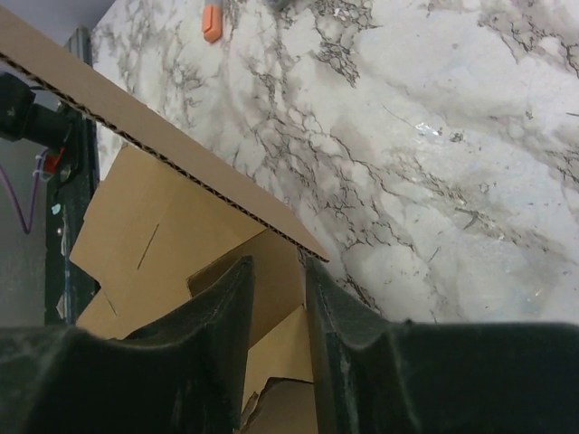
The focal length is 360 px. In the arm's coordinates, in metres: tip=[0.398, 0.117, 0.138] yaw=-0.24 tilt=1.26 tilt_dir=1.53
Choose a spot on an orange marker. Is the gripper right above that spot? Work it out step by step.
Orange marker: pixel (212, 26)
Spot straight below the gripper: (380, 295)
Error right in the picture ≈ -0.172 m
Error up in the picture ≈ 0.338 m
Picture right, in the arm's axes = (cos(yaw), sin(yaw)) = (cos(-0.24), sin(-0.24)) = (0.971, -0.238)
Picture up, in the arm's axes = (-sin(yaw), cos(yaw)) = (0.238, 0.971)
Move = error right × picture right + error up × picture up = -0.172 × (0.971, -0.238) + 0.338 × (0.238, 0.971) = (-0.087, 0.369) m
Target = tip + move = (0.398, 0.117) + (-0.087, 0.369) = (0.311, 0.486) m
Distance to move = √((-0.087)² + 0.369²) = 0.379 m
Lined up (within 0.02 m)? 0.379 ≥ 0.02, so no
